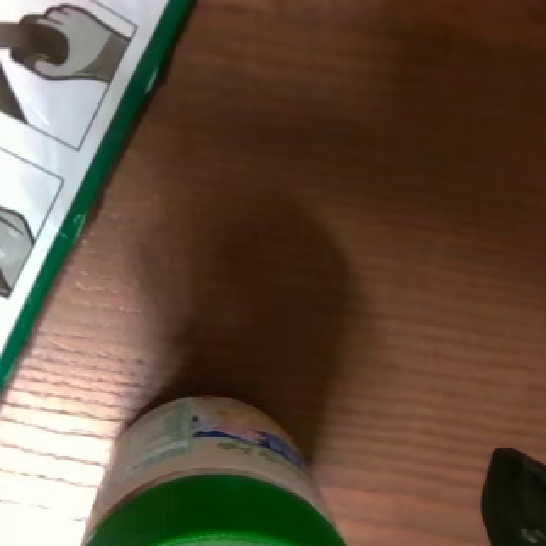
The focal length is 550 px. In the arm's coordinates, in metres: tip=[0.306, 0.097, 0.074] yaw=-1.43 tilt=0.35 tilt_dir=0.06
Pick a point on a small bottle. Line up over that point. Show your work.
Small bottle: pixel (212, 511)
Going straight down, the gripper lands at: (194, 430)
Error right in the picture ≈ 0.004 m
Error up in the picture ≈ -0.007 m
Picture right, in the arm's axes = (cos(yaw), sin(yaw)) = (cos(-1.43), sin(-1.43)) = (0.140, -0.990)
Picture up, in the arm's axes = (-sin(yaw), cos(yaw)) = (0.990, 0.140)
Move = error right × picture right + error up × picture up = 0.004 × (0.140, -0.990) + (-0.007) × (0.990, 0.140) = (-0.006, -0.005) m
Target = tip + move = (0.306, 0.097) + (-0.006, -0.005) = (0.300, 0.092) m
Length of the move = √((-0.006)² + (-0.005)²) = 0.008 m
Lined up already (within 0.02 m)? 0.008 < 0.02, so yes
